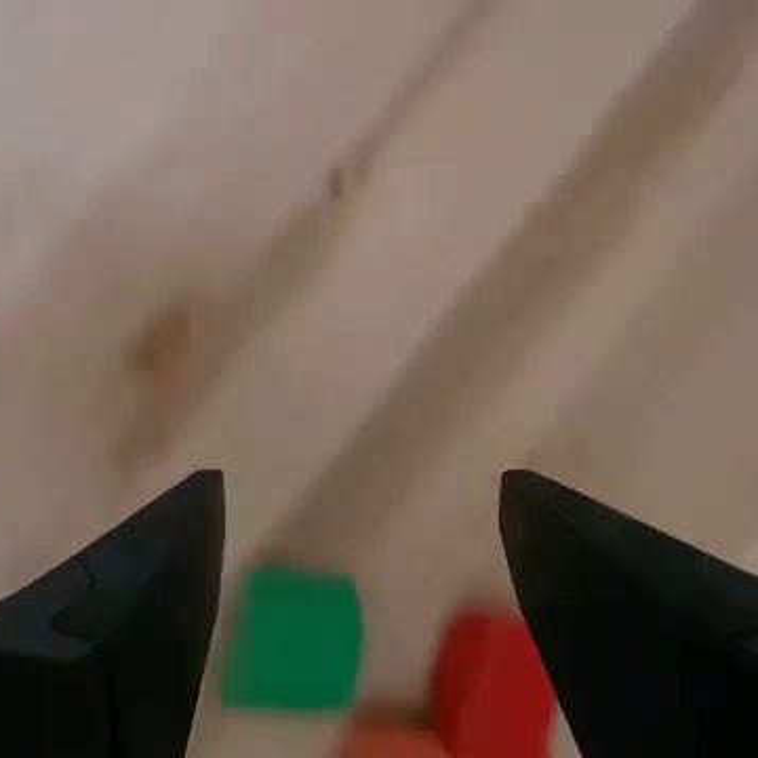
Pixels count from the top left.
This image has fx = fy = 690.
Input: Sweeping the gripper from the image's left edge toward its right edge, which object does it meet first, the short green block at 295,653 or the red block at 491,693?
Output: the short green block
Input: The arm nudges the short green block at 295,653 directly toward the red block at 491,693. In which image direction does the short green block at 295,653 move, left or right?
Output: right
